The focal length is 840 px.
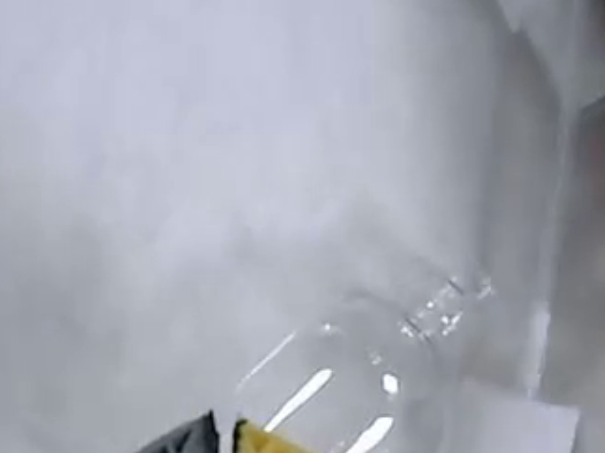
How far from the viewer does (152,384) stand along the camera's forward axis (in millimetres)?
187

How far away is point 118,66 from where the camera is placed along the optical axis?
8.13 inches

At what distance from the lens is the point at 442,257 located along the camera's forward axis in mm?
193

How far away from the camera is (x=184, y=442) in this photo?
0.415 ft

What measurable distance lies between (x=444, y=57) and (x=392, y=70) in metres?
0.013

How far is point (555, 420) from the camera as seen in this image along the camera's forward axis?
0.590 feet

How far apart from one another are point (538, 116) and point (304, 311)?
0.071m

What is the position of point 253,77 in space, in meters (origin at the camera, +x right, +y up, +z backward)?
(-0.012, 0.035, -0.205)

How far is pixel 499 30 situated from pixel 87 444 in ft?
0.443

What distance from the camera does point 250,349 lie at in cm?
18.8

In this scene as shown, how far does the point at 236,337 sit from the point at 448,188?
0.060 meters

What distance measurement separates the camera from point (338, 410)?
0.183 metres

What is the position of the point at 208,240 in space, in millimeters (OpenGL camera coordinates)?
(-22, -3, -195)

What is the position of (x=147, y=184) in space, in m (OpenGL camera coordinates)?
(-0.036, 0.010, -0.199)

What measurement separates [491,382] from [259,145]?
0.250ft

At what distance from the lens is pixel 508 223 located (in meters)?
0.194

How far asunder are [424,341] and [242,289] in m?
0.043

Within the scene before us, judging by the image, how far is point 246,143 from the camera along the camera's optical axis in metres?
0.201
